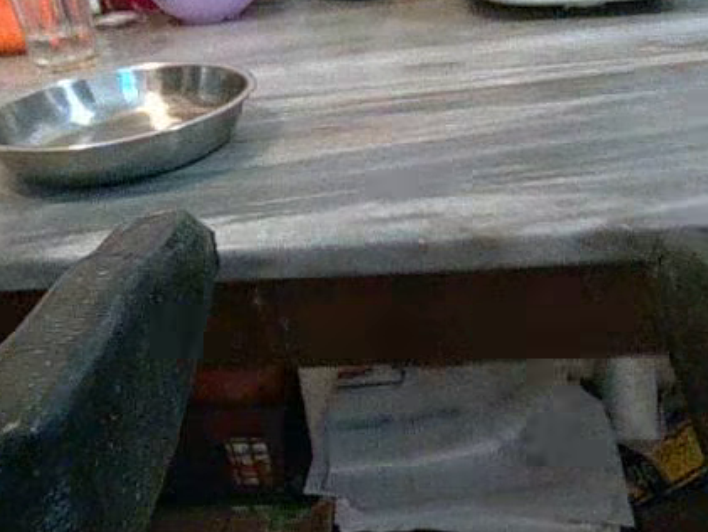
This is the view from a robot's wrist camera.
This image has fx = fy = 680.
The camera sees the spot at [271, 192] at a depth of 32.9 centimetres.
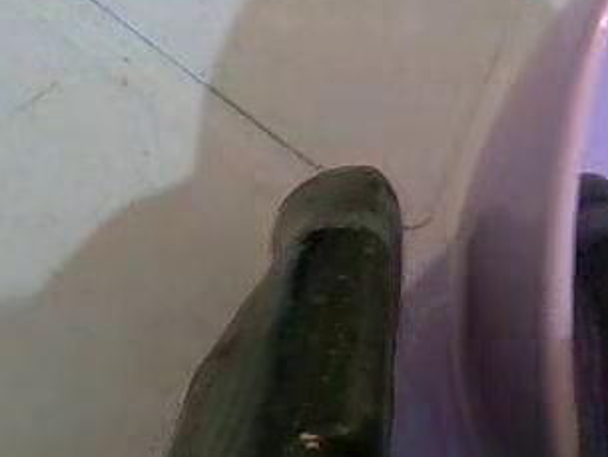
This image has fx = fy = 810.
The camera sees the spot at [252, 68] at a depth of 12.4 centimetres.
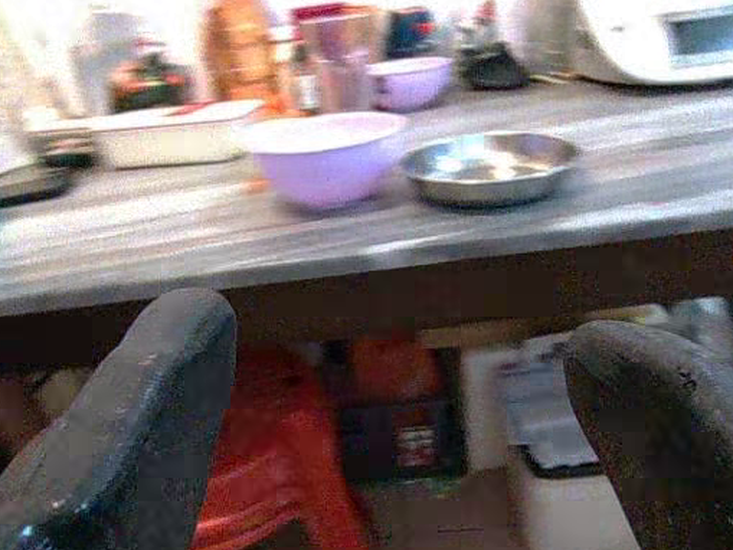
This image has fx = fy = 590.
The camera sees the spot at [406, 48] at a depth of 97.0 centimetres.
